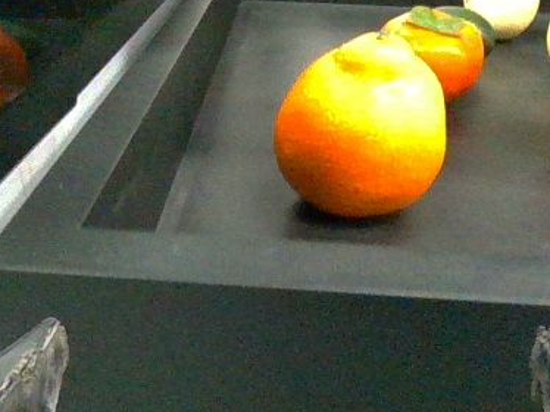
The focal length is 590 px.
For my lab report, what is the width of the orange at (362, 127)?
~93 mm

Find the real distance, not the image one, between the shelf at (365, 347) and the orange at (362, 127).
~125 mm

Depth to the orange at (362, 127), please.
~271 mm

